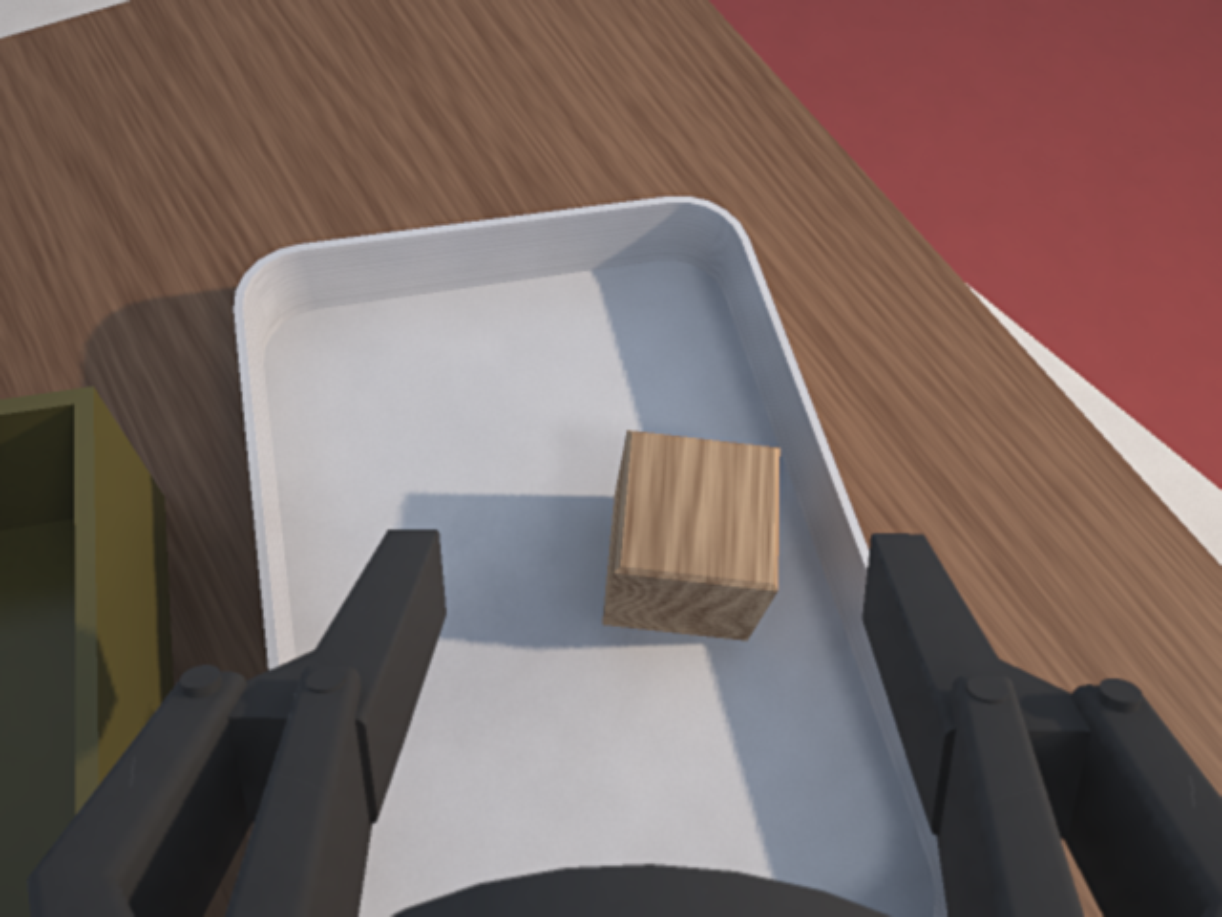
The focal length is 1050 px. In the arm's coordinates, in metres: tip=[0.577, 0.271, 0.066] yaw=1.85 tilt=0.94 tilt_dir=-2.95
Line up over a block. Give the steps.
Block: at (694, 535)
Where the gripper would land if lowered straight down: (608, 715)
Error right in the picture ≈ 0.014 m
Error up in the picture ≈ 0.030 m
Picture right, in the arm's axes = (cos(yaw), sin(yaw)) = (cos(1.85), sin(1.85)) = (-0.276, 0.961)
Picture up, in the arm's axes = (-sin(yaw), cos(yaw)) = (-0.961, -0.276)
Move = error right × picture right + error up × picture up = 0.014 × (-0.276, 0.961) + 0.030 × (-0.961, -0.276) = (-0.033, 0.005) m
Target = tip + move = (0.577, 0.271) + (-0.033, 0.005) = (0.544, 0.276) m
Length of the move = √((-0.033)² + 0.005²) = 0.033 m
Lined up to begin with (within 0.02 m)? 0.033 ≥ 0.02, so no
